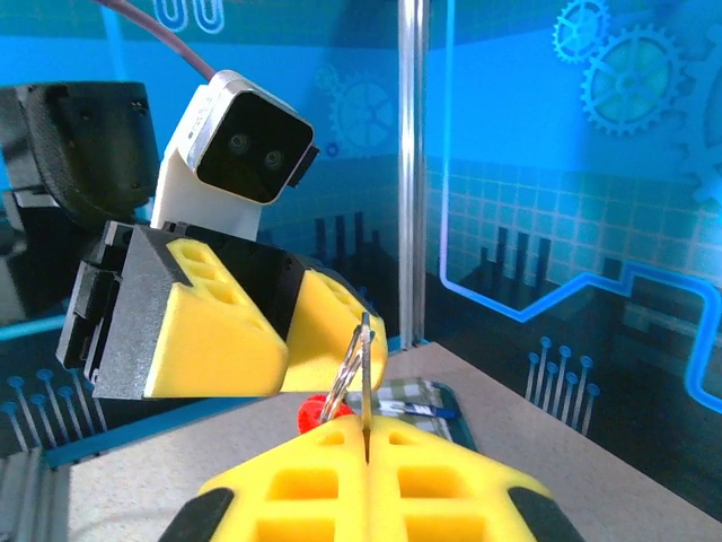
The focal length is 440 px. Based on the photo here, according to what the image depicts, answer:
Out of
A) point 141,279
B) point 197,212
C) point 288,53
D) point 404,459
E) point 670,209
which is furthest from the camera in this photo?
point 288,53

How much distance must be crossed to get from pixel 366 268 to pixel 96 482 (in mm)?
591

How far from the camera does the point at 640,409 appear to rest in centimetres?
60.8

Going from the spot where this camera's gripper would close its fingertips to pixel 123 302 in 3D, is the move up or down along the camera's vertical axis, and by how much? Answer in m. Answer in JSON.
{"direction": "up", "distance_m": 0.026}

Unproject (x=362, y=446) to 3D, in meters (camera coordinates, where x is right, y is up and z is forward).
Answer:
(0.000, -0.030, 0.077)

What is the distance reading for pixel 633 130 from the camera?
550mm

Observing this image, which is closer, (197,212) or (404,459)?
(404,459)

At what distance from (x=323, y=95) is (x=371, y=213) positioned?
0.25 m

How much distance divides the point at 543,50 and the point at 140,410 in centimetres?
87.4

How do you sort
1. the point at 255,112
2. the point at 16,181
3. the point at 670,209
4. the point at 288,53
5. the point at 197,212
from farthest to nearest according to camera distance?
the point at 288,53
the point at 670,209
the point at 16,181
the point at 197,212
the point at 255,112

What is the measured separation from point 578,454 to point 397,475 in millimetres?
709

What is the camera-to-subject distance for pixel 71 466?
68.1cm

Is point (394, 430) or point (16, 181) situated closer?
point (394, 430)

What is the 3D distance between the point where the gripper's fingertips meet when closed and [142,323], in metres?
0.08

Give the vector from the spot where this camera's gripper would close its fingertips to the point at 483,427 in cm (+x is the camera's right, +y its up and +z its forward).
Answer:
(19.6, -21.4, 62.7)

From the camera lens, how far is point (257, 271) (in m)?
0.20

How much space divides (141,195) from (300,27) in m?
0.63

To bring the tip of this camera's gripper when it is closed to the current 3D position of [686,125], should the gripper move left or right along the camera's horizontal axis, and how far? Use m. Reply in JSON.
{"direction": "right", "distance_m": 0.369}

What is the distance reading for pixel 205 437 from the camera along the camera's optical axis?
718mm

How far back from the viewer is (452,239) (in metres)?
0.88

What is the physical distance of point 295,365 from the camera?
0.20 metres

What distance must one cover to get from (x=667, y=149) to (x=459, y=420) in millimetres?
480

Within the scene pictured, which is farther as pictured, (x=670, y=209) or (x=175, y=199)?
(x=670, y=209)

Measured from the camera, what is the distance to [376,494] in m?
0.06

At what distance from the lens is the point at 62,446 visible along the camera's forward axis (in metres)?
0.72

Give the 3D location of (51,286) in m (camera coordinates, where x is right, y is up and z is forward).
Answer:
(-0.171, -0.006, 0.241)

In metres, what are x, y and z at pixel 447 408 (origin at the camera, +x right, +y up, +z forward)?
(0.143, -0.224, 0.744)
